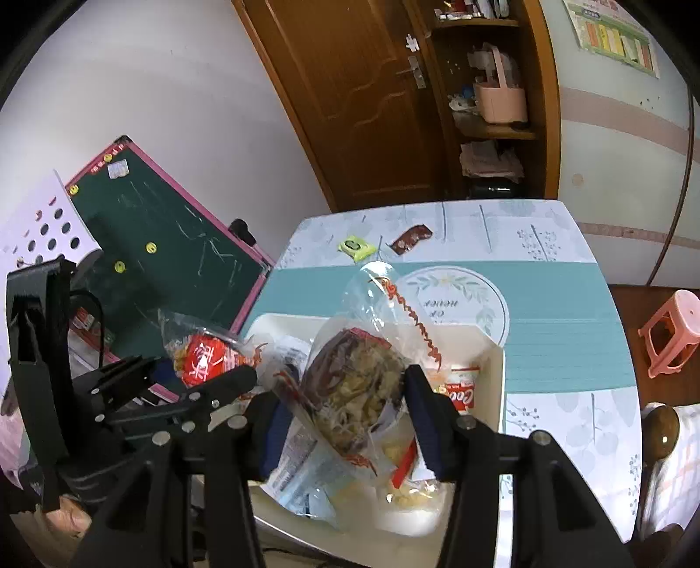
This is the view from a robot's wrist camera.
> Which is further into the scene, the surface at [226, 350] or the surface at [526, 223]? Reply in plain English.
Of the two, the surface at [226, 350] and the surface at [526, 223], the farther is the surface at [526, 223].
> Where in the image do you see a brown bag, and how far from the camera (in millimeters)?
[355, 385], 97 millimetres
